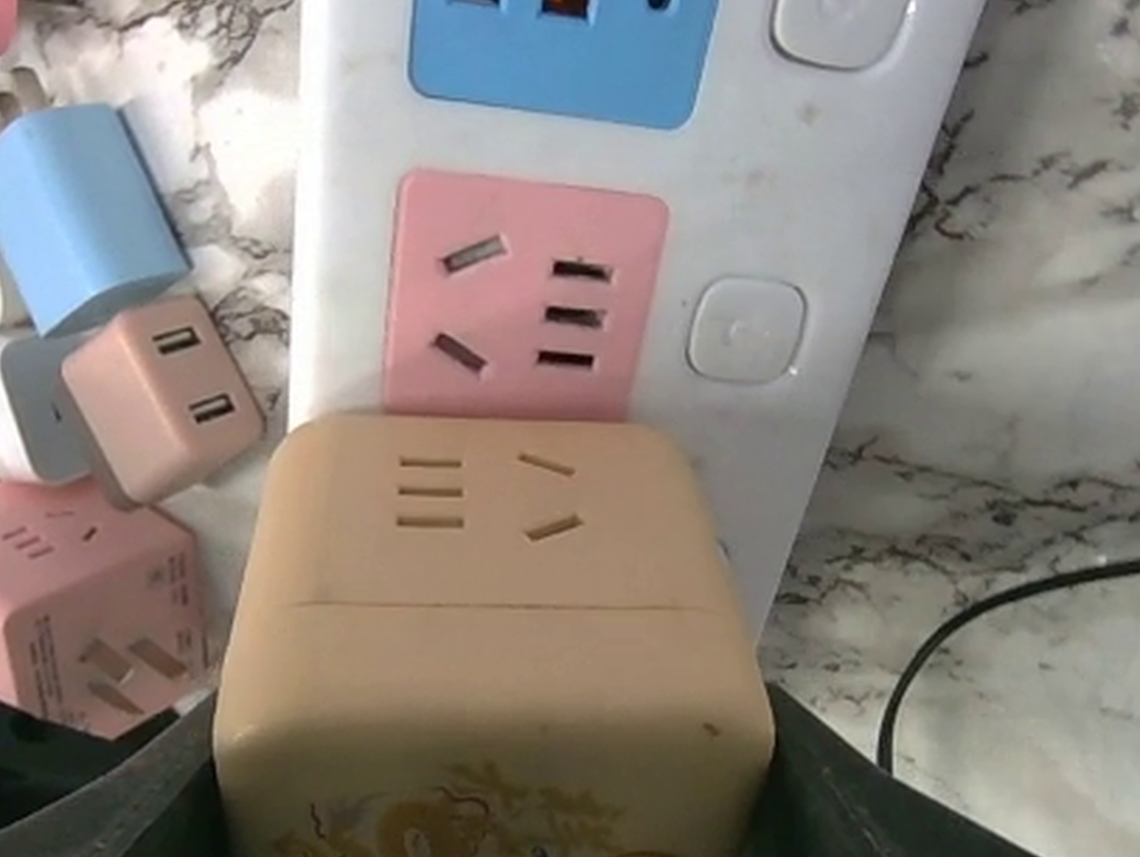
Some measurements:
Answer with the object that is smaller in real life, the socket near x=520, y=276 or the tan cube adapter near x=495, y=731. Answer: the socket
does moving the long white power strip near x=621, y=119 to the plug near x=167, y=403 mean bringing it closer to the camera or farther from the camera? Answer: farther
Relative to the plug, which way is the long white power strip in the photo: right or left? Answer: right
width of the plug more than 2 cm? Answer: yep
